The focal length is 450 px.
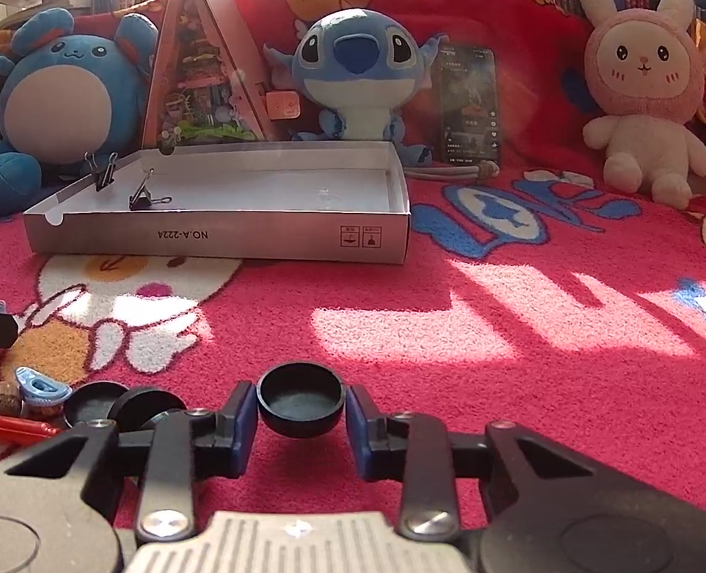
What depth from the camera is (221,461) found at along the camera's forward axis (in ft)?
0.309

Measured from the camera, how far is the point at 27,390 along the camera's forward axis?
0.160 meters

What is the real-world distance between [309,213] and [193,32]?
0.328 m

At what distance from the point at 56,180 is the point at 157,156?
0.497 feet

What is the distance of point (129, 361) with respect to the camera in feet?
0.670

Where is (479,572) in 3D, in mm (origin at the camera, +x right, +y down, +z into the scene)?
(17, 36, 48)

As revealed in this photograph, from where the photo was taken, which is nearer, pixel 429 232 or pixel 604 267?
pixel 604 267

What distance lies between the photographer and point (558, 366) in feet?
0.678

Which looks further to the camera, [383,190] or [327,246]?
[383,190]

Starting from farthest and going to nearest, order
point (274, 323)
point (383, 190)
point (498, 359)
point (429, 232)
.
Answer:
point (383, 190), point (429, 232), point (274, 323), point (498, 359)

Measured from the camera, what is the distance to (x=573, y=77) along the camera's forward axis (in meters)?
0.521

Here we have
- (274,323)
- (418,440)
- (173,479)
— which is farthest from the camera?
(274,323)

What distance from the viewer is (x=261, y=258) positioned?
0.981ft

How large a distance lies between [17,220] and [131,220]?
0.203m

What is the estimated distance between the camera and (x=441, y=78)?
518mm

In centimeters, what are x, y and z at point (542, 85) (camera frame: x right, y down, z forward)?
(25.5, -26.0, 52.2)

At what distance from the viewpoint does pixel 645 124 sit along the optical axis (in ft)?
1.427

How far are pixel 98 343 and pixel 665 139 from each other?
584mm

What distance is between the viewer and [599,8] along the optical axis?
1.523ft

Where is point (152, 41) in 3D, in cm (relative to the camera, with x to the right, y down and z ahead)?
(-23.4, -30.0, 45.5)

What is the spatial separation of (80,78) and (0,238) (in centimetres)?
22.4

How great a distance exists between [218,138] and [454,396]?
0.423m

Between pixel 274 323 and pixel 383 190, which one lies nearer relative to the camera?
pixel 274 323
